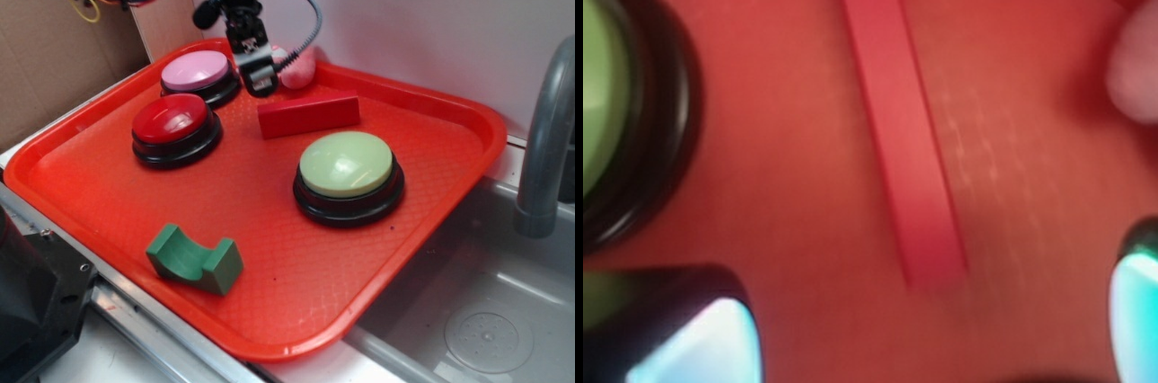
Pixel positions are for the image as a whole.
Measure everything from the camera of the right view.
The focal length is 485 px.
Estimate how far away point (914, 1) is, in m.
0.143
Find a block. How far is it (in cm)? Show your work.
Position in the image: (893, 101)
Endpoints: (867, 107), (923, 94)
Apparent span = sqrt((923 - 867)^2 + (107 - 94)^2) = 57 px
Physical span: about 1.3 cm
Distance from the camera = focal length * physical span / apparent span = 485 * 1.3 / 57 = 11.1 cm
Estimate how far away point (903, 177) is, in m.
0.109
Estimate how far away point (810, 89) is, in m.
0.138
